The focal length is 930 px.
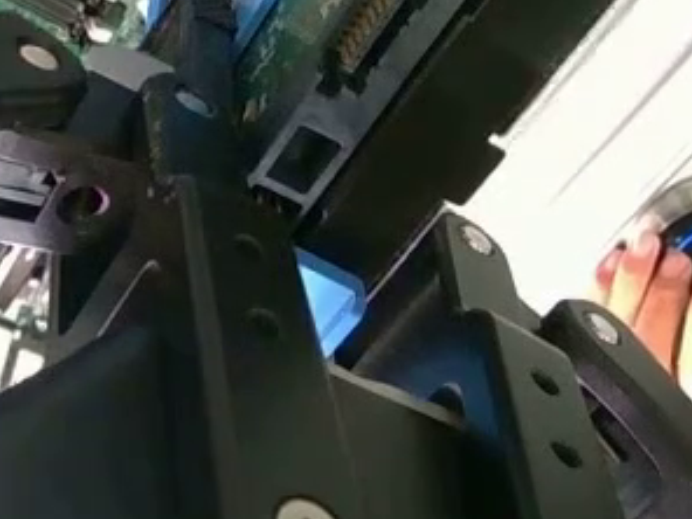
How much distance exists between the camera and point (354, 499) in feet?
0.234

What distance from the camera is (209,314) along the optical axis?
0.079m

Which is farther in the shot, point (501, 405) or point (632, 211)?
point (632, 211)

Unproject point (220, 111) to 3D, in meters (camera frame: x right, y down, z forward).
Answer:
(-0.017, -0.020, 0.122)

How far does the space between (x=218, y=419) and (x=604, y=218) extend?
452 millimetres

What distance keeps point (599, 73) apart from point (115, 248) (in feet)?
1.243

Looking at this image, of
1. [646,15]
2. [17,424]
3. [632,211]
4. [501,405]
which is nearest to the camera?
[17,424]

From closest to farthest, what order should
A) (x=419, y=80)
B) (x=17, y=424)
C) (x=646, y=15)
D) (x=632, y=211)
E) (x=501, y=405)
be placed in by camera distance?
1. (x=17, y=424)
2. (x=501, y=405)
3. (x=419, y=80)
4. (x=646, y=15)
5. (x=632, y=211)

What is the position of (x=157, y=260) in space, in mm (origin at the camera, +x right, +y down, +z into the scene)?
(-18, 0, 90)

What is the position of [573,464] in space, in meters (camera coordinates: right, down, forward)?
(0.020, 0.018, 0.090)

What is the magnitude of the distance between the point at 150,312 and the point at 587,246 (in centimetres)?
44.5

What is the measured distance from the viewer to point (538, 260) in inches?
20.17

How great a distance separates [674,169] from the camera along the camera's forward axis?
19.02 inches

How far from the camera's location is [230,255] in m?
0.086

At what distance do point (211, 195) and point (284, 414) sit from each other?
28 millimetres

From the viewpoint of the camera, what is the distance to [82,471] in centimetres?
6.8

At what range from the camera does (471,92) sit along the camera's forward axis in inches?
4.83

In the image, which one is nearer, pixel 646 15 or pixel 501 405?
pixel 501 405

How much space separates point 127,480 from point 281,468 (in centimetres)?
1.2

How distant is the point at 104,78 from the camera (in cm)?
11.2

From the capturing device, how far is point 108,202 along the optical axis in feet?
0.339

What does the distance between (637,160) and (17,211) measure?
419mm
